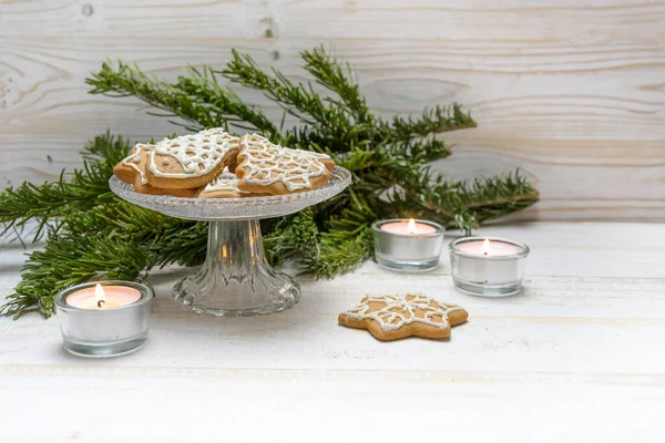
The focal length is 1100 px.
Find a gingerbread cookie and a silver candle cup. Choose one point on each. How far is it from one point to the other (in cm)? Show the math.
Gingerbread cookie: at (403, 317), depth ≈ 61.7 cm
Silver candle cup: at (104, 322), depth ≈ 58.1 cm
Offset in the image plane ≈ 16.1 cm
Depth offset = 61.7 − 58.1 = 3.6 cm
Total distance = √(offset in the image plane² + depth offset²) = √(16.1² + 3.6²) = 16.5 cm
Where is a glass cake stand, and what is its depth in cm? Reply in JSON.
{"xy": [235, 248], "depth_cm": 66.7}
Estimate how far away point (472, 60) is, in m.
0.86
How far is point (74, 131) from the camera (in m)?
0.87
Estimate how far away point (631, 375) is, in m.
0.57
